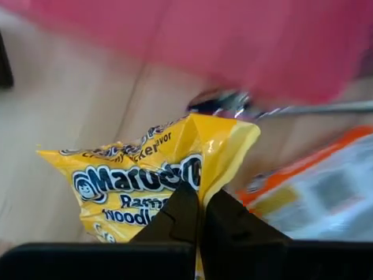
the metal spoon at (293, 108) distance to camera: 22.8 cm.
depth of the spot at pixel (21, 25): 20.9 cm.
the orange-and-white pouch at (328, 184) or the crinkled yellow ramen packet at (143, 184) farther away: The orange-and-white pouch.
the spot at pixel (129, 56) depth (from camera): 21.7 cm.
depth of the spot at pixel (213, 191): 8.5 cm.
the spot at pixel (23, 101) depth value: 21.4 cm.
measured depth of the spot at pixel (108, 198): 12.0 cm.
